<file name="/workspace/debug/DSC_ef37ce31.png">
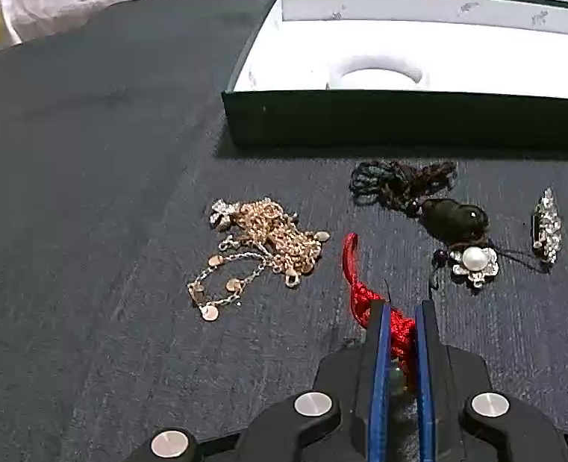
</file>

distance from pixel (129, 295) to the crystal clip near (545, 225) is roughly 18.7 centimetres
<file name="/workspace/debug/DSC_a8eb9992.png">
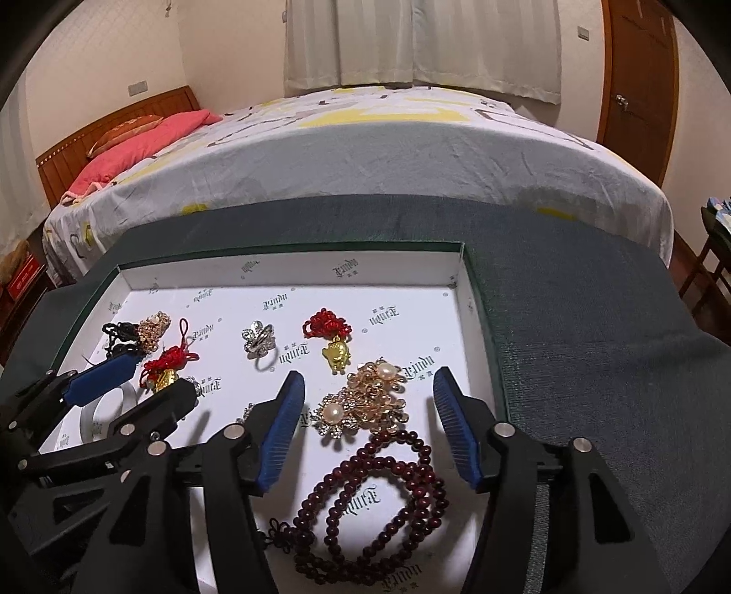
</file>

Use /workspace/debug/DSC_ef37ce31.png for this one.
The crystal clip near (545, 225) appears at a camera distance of 18.3 centimetres.
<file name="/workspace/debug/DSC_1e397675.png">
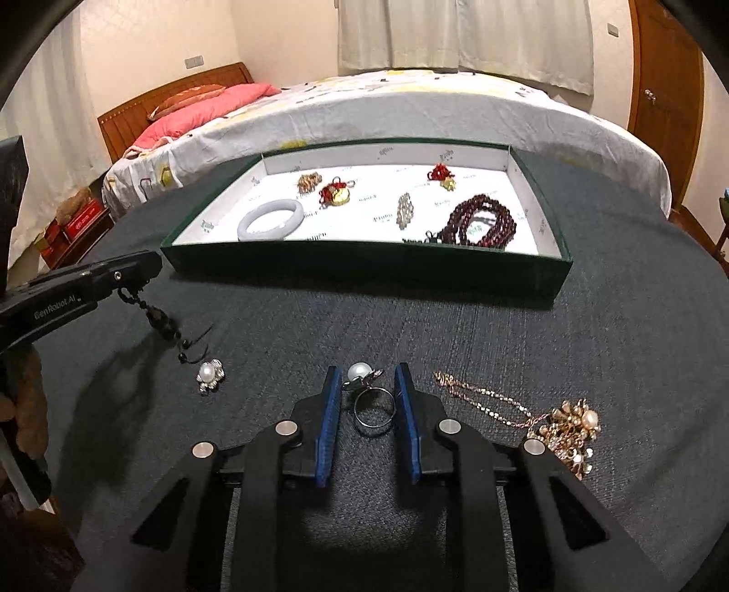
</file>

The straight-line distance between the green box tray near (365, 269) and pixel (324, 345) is 5.3 centimetres.
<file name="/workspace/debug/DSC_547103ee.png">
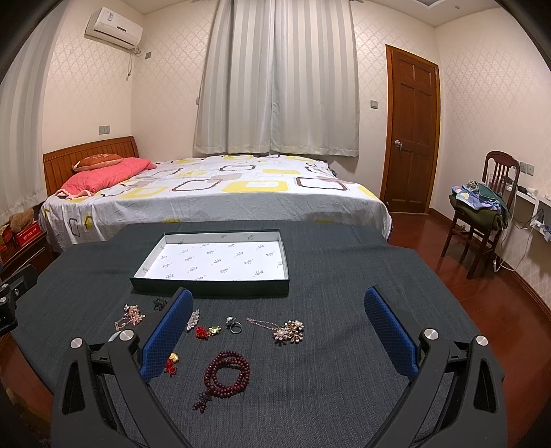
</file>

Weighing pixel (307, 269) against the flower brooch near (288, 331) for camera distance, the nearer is the flower brooch near (288, 331).
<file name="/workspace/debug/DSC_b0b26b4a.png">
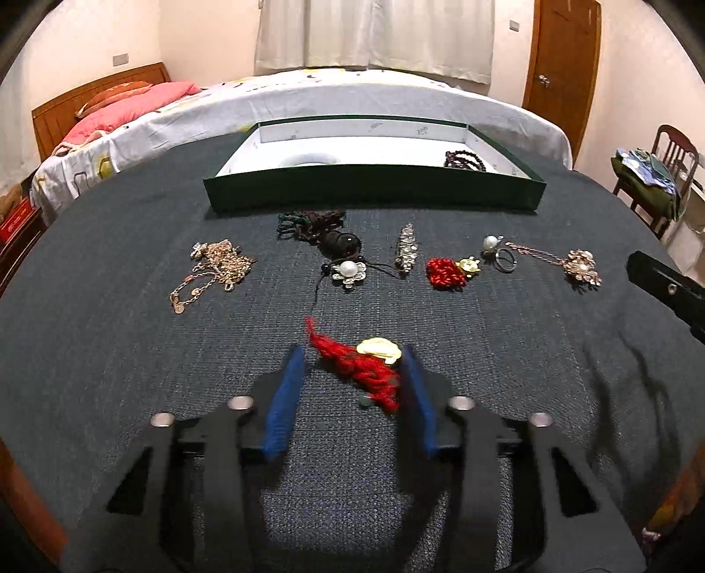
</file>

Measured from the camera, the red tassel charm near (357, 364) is 11.8 centimetres away.
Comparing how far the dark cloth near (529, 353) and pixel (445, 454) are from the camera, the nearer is pixel (445, 454).
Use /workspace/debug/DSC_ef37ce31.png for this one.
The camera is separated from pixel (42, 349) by 17.5 centimetres.
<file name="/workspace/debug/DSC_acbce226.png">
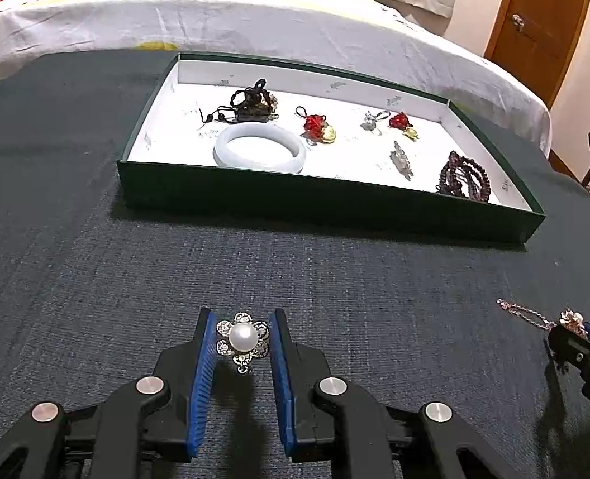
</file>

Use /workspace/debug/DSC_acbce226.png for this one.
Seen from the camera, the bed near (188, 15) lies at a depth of 46.6 centimetres.
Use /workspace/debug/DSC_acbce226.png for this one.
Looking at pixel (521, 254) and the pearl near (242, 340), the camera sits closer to the pearl near (242, 340).
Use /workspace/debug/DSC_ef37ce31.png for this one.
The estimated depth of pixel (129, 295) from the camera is 19.2 centimetres.
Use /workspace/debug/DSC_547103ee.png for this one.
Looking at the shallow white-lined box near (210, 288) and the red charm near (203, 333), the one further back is the shallow white-lined box.
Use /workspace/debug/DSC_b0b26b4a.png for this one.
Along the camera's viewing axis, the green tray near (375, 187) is 21.4 centimetres out.
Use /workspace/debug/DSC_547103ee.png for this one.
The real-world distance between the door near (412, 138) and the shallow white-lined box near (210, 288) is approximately 254.5 centimetres.
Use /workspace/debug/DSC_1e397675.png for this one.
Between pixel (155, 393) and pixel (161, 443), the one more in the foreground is pixel (161, 443).
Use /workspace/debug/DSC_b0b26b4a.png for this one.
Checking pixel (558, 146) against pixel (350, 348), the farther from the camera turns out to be pixel (558, 146).
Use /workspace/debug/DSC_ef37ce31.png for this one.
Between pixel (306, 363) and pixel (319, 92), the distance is 13.3 centimetres.
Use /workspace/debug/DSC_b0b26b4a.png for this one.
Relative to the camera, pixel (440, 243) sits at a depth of 19.0 centimetres.
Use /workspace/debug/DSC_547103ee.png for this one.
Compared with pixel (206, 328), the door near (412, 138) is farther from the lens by 160.0 centimetres.
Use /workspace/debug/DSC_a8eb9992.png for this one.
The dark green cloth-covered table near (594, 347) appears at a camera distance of 14.3 centimetres.
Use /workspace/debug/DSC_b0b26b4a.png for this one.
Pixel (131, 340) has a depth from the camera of 12.6 centimetres.
